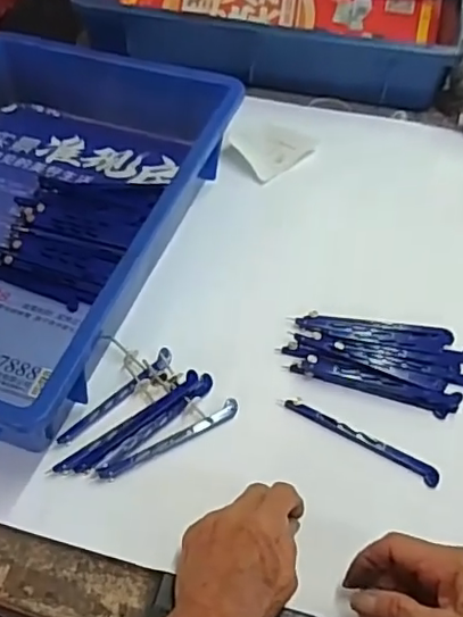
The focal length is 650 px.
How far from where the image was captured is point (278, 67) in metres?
0.824

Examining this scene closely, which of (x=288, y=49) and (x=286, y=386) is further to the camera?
(x=288, y=49)

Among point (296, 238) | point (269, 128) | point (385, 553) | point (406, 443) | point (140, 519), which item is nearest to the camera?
point (385, 553)

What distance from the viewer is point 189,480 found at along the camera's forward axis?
18.11 inches

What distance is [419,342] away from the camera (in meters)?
0.576

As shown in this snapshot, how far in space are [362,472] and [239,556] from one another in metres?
0.148

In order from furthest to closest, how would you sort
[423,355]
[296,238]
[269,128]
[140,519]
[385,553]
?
[269,128] → [296,238] → [423,355] → [140,519] → [385,553]

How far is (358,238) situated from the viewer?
0.676 m

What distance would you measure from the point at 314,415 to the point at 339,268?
0.188m

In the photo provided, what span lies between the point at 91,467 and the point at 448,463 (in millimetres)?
264

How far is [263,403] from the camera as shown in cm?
51.3

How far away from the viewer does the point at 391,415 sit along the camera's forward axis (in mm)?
520

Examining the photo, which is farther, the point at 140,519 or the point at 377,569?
the point at 140,519

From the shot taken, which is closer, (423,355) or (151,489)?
(151,489)

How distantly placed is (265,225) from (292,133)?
15.2 cm

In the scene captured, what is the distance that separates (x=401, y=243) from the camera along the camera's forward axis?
0.670 meters

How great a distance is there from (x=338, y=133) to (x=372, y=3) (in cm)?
31.1

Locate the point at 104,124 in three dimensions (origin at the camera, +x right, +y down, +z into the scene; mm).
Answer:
(-148, -205, 767)

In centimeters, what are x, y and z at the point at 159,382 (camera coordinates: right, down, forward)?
(-5.8, 6.0, 51.4)

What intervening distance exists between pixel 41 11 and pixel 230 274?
1034 mm

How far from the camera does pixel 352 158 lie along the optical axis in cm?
74.2

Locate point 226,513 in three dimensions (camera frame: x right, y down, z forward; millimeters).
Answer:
(-3, 128, 394)

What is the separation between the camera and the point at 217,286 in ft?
2.035
